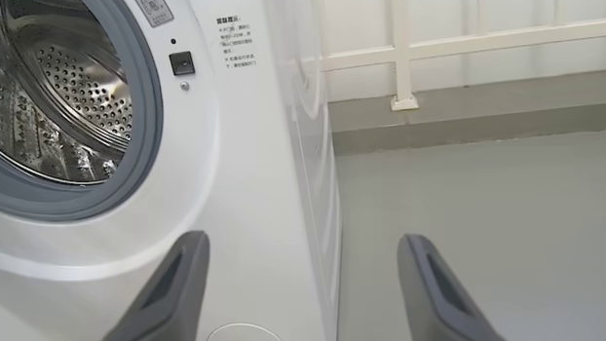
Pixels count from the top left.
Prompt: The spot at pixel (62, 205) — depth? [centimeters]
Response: 56.9 cm

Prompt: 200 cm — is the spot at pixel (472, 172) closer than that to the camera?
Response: yes

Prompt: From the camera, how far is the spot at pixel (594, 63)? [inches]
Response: 52.1 in

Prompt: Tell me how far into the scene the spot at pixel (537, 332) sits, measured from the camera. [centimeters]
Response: 69.0 cm

